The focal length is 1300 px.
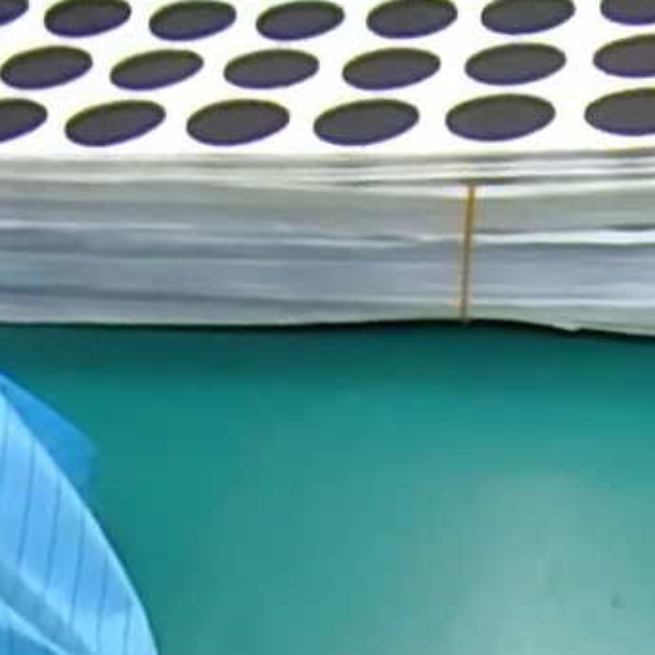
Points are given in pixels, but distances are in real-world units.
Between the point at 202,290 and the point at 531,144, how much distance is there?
0.342 feet

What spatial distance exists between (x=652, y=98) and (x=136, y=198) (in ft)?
0.473

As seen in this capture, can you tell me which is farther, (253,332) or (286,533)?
(253,332)

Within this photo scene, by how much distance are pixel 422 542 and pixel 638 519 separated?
0.050 metres

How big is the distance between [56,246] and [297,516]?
0.391 ft

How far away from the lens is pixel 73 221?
37.7 centimetres

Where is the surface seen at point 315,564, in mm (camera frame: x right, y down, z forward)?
(-3, 55, 300)

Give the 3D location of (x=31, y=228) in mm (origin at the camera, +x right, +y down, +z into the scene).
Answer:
(-85, -28, 379)

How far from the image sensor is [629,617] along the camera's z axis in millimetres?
272

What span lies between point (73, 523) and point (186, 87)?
0.193 meters

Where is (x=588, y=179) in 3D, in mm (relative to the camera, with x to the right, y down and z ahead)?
(68, -38, 336)

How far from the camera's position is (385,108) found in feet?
1.205

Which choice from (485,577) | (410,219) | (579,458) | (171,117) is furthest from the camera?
(171,117)

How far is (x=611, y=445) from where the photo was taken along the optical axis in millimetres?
321

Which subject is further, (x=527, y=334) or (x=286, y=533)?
(x=527, y=334)

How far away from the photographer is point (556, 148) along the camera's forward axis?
0.339 m

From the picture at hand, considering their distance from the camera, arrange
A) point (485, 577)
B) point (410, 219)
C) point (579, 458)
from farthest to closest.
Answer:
point (410, 219), point (579, 458), point (485, 577)

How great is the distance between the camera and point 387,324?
1.216 feet

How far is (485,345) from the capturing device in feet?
1.187

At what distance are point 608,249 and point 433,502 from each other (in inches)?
3.36

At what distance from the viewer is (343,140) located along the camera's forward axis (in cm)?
35.9

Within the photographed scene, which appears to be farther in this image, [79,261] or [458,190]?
[79,261]

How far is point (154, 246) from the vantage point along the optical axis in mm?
375
